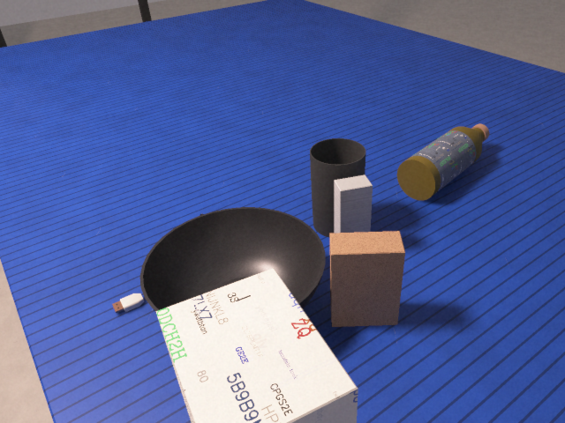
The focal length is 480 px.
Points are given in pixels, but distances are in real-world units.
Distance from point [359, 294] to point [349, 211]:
4.7 inches
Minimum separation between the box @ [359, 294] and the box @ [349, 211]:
3.2 inches
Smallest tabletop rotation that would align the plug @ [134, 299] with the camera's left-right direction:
30°
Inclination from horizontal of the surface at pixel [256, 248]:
47°
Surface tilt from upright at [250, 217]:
16°
